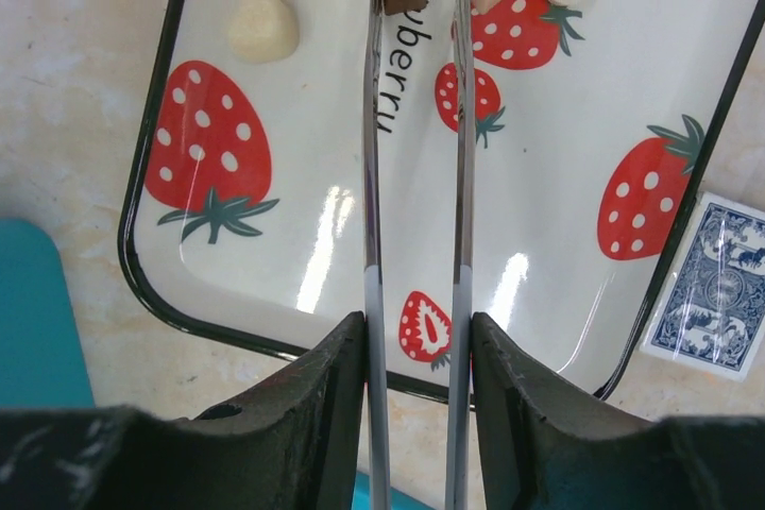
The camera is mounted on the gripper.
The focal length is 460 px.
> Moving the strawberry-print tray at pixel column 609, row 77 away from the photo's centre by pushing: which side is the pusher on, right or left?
left
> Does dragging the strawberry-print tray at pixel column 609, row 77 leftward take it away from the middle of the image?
no
